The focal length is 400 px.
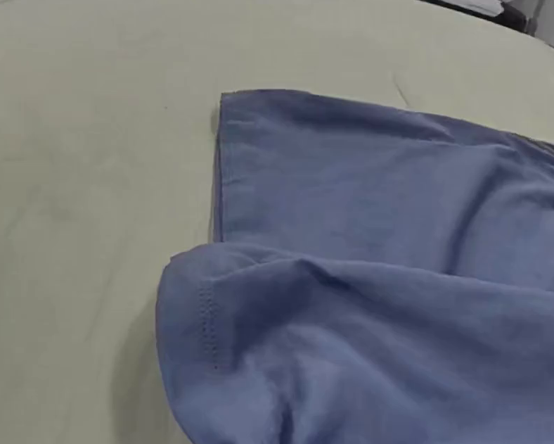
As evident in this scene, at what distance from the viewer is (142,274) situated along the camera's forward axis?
19.4 centimetres

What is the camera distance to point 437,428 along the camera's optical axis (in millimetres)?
149

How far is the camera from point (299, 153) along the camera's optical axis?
0.277 metres

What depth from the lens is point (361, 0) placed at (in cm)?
72.9

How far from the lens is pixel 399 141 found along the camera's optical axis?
29.9 cm

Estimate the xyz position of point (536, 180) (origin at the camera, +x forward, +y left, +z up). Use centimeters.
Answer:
(29.7, -21.6, 4.6)

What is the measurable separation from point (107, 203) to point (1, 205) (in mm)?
80

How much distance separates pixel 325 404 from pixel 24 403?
0.429 ft

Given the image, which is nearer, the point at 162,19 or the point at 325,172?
the point at 325,172

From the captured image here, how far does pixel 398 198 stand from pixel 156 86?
0.784 ft

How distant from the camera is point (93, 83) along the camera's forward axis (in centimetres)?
36.0

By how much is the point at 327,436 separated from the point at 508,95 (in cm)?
49.5

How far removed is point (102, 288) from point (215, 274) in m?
0.060

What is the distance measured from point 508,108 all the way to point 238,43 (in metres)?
0.318

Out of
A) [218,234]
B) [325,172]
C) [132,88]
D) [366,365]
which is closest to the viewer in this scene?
[366,365]

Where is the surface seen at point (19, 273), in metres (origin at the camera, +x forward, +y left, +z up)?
(0.188, 0.140, -0.021)

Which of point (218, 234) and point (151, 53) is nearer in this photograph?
point (218, 234)

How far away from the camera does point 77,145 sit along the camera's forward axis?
0.278 meters

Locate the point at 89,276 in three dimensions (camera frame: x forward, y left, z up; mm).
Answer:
(190, 96, -25)

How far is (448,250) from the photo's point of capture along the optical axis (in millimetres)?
223

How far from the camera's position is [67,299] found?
179mm

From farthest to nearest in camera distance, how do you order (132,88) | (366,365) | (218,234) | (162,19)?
(162,19) → (132,88) → (218,234) → (366,365)

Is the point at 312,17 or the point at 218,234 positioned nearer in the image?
the point at 218,234
